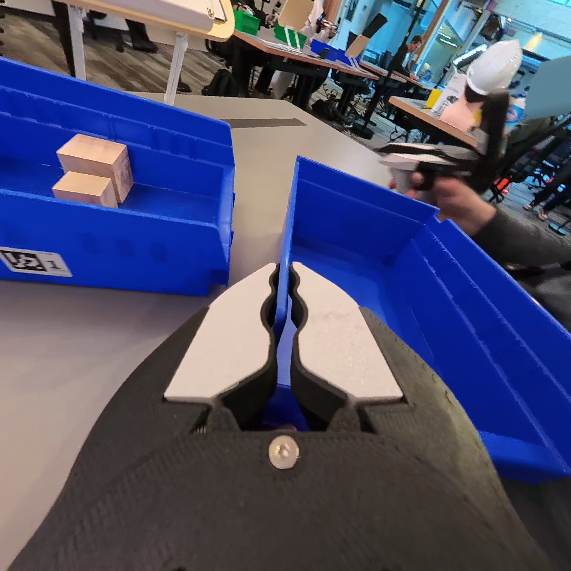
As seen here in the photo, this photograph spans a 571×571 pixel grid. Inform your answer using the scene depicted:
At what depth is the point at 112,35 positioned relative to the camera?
9.933 feet

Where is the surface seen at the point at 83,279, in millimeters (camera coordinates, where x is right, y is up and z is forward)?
(-178, 5, 211)

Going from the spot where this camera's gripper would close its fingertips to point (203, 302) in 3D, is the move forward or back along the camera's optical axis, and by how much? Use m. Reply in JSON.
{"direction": "forward", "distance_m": 0.105}

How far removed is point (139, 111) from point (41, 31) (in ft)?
13.907

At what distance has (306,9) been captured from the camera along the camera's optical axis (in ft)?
6.959

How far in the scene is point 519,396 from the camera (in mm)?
181

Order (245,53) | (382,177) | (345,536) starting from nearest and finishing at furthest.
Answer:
(345,536) → (382,177) → (245,53)

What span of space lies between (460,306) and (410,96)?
20.416ft

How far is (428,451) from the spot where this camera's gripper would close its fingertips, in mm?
106

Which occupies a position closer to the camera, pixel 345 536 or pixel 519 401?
pixel 345 536

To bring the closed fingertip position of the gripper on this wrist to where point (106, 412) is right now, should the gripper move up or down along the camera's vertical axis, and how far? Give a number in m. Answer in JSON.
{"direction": "down", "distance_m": 0.042}

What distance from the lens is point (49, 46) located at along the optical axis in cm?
241.9

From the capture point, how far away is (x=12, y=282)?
205 mm

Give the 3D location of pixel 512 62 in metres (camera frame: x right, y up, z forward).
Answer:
(1.106, 1.087, 1.168)

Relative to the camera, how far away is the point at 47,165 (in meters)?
0.303

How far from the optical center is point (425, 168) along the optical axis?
0.379 metres

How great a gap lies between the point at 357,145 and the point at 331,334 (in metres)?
0.870

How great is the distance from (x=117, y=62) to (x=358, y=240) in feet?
12.893

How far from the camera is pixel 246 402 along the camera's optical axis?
6.9 cm

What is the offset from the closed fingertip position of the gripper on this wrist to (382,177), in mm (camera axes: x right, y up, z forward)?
(263, 285, 510)

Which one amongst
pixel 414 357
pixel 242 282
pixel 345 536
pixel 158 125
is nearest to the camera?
pixel 345 536

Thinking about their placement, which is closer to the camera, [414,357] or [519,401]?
[414,357]

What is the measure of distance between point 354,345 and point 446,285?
0.250m

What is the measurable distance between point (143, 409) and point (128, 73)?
3826mm

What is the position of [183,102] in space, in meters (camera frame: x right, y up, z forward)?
(-0.246, 0.442, 0.579)

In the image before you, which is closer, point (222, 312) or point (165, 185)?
point (222, 312)

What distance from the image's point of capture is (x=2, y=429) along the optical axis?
149 mm
